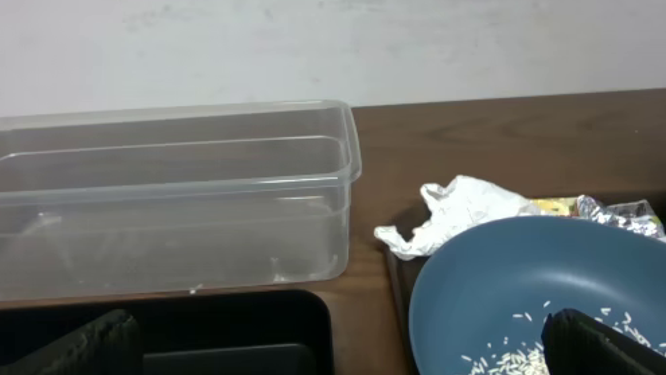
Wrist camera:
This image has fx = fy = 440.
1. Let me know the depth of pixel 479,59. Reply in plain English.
Pixel 479,59 lies at roughly 23.5 in from the camera.
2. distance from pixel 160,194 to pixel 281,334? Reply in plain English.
Pixel 281,334 lies at a distance from pixel 160,194 of about 4.6 in.
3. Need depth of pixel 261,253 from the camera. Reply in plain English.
The estimated depth of pixel 261,253 from the camera is 12.6 in.
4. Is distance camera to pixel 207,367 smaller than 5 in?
No
